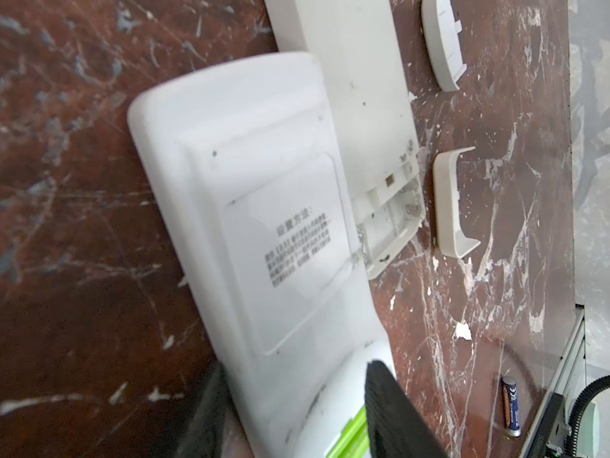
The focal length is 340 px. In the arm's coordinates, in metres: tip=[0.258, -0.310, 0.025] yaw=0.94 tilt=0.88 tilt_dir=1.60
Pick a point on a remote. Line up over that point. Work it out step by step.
Remote: at (262, 226)
Where the gripper would land: (288, 382)
Error right in the picture ≈ -0.010 m
Error up in the picture ≈ 0.041 m
Picture right, in the arm's axes = (cos(yaw), sin(yaw)) = (cos(0.94), sin(0.94)) = (0.590, 0.808)
Picture up, in the arm's axes = (-sin(yaw), cos(yaw)) = (-0.808, 0.590)
Move = error right · picture right + error up · picture up = -0.010 · (0.590, 0.808) + 0.041 · (-0.808, 0.590) = (-0.039, 0.016) m
Goal = tip + move = (0.258, -0.310) + (-0.039, 0.016) = (0.219, -0.294) m
Distance to move = √((-0.039)² + 0.016²) = 0.042 m
Lined up already (within 0.02 m)? 0.042 ≥ 0.02, so no
